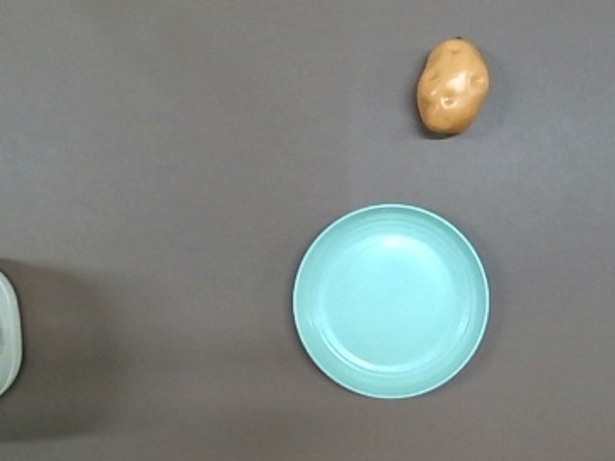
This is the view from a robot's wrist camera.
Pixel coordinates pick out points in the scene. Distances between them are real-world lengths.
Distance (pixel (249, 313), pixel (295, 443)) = 14.7cm
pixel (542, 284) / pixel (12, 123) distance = 57.8cm
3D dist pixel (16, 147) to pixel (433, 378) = 49.6cm
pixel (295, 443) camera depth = 69.4cm
